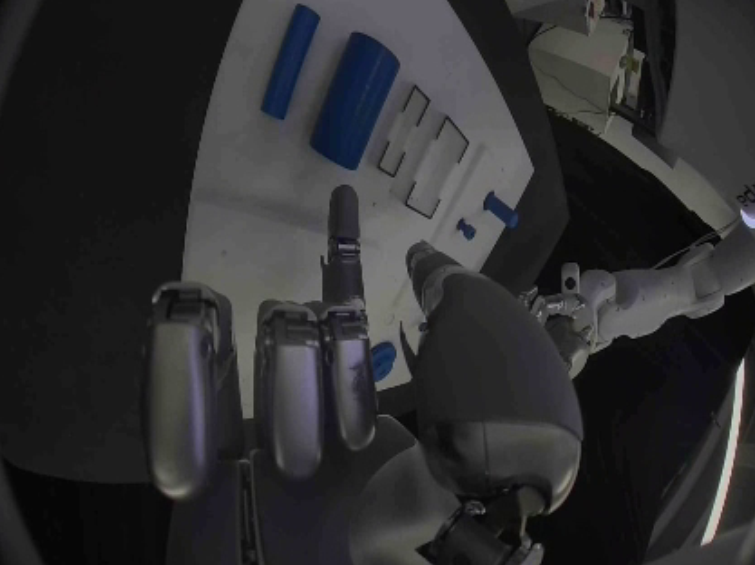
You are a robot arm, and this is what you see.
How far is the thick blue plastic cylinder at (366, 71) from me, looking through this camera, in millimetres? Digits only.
112
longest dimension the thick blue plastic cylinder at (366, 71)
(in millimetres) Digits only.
60
